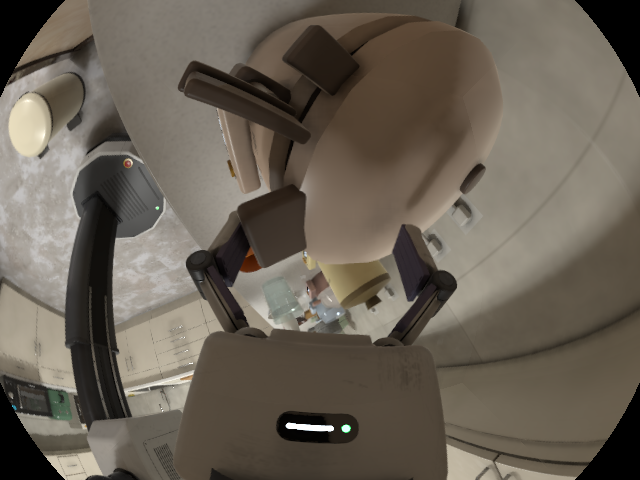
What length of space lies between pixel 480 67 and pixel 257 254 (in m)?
0.18

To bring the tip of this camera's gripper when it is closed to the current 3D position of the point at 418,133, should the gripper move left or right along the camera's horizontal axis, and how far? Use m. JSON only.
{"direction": "right", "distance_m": 0.043}

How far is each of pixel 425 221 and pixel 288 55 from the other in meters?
0.20

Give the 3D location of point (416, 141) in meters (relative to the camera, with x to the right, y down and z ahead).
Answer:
(0.047, -0.048, 0.087)

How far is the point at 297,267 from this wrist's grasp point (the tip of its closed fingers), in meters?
0.56

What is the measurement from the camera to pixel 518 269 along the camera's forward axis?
313 mm

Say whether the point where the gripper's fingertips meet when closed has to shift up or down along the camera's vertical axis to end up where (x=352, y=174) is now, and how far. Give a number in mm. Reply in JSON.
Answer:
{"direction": "up", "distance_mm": 25}

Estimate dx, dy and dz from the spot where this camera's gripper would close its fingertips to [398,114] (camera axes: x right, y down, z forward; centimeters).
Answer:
(3.1, -4.9, -5.9)

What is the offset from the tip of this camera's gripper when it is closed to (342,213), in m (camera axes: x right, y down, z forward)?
(0.009, -0.009, -0.020)

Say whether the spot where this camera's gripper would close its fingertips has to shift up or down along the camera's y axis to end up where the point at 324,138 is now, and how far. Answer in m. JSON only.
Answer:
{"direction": "up", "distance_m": 0.039}

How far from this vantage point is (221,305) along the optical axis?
0.07 meters

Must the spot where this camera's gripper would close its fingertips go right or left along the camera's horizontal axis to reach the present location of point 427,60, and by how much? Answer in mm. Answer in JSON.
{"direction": "right", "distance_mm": 46}

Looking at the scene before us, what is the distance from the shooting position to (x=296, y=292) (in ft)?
2.89

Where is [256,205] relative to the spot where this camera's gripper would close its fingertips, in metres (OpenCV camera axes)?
(-0.034, -0.011, -0.037)

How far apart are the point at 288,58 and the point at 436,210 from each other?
0.19 metres

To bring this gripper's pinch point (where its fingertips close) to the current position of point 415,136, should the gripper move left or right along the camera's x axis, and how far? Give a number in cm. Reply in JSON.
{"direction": "right", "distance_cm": 4.1}

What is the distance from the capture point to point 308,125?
0.288 ft

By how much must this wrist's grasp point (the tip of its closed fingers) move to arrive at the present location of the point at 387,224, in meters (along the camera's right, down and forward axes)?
(0.045, -0.005, 0.011)

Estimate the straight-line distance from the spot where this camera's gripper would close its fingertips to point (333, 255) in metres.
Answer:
0.04

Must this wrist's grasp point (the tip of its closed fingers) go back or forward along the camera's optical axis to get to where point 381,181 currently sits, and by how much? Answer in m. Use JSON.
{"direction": "back", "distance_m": 0.036}
